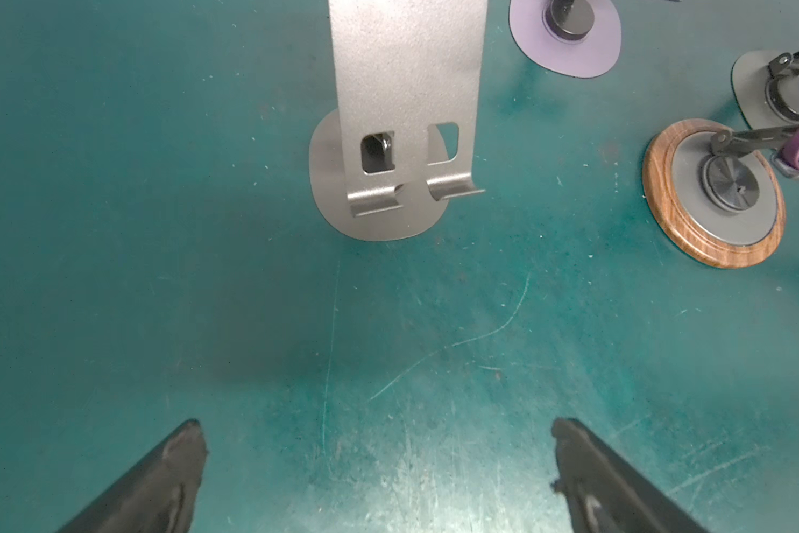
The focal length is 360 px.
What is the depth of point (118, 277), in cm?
18.1
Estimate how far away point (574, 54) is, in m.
0.250
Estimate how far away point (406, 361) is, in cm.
18.7
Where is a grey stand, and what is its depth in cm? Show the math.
Location: (387, 179)
Endpoints: (337, 93), (477, 98)
Span in the image = sqrt((477 - 337)^2 + (98 - 93)^2) = 140 px
Physical span ≈ 5.8 cm
Distance = focal length * physical span / span in the image = 360 * 5.8 / 140 = 14.9 cm
